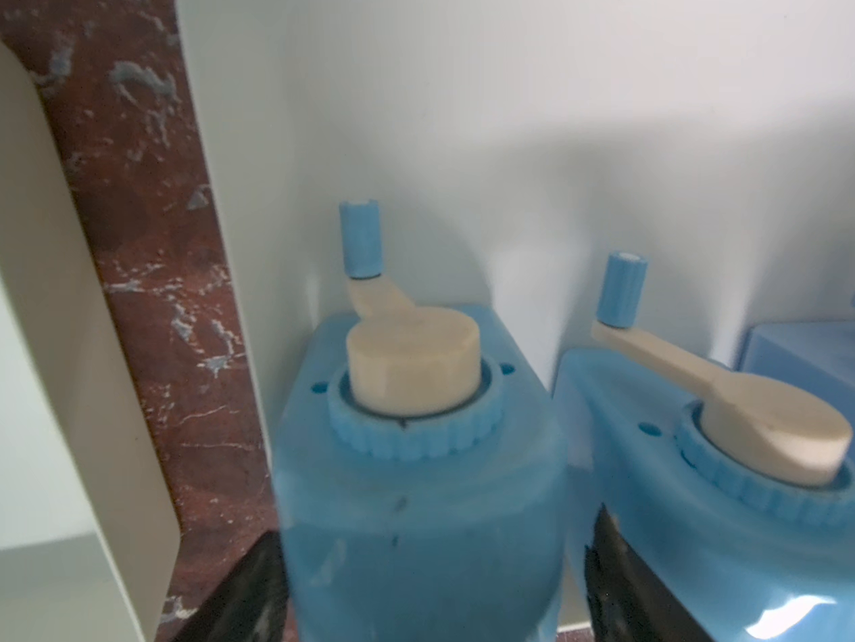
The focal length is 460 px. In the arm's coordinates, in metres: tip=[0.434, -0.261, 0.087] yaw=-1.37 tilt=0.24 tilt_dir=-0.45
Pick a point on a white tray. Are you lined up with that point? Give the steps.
White tray: at (561, 95)
Spot straight below the gripper: (437, 545)
Error right in the image ~ 0.046 m
Error up in the image ~ 0.089 m
Image right, in the arm's axes = (cos(yaw), sin(yaw)) = (cos(-1.37), sin(-1.37)) = (0.199, -0.980)
Image up, in the arm's axes = (-sin(yaw), cos(yaw)) = (0.980, 0.199)
Move = error right * image right + error up * image up = 0.046 * (0.199, -0.980) + 0.089 * (0.980, 0.199) = (0.096, -0.027) m
New position = tip + move = (0.434, -0.261) + (0.096, -0.027) = (0.530, -0.288) m
Distance to move = sqrt(0.096**2 + (-0.027)**2) = 0.100 m
Lined up (within 0.02 m)? 0.100 >= 0.02, so no
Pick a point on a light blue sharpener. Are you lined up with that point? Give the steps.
Light blue sharpener: at (422, 480)
Spot straight below the gripper: (437, 545)
Error right in the image ~ -0.005 m
Error up in the image ~ 0.026 m
Image right, in the arm's axes = (cos(yaw), sin(yaw)) = (cos(-1.37), sin(-1.37)) = (0.199, -0.980)
Image up, in the arm's axes = (-sin(yaw), cos(yaw)) = (0.980, 0.199)
Move = error right * image right + error up * image up = -0.005 * (0.199, -0.980) + 0.026 * (0.980, 0.199) = (0.024, 0.010) m
New position = tip + move = (0.434, -0.261) + (0.024, 0.010) = (0.458, -0.251) m
Distance to move = sqrt(0.024**2 + 0.010**2) = 0.026 m
Lined up (within 0.02 m)? 0.026 >= 0.02, so no
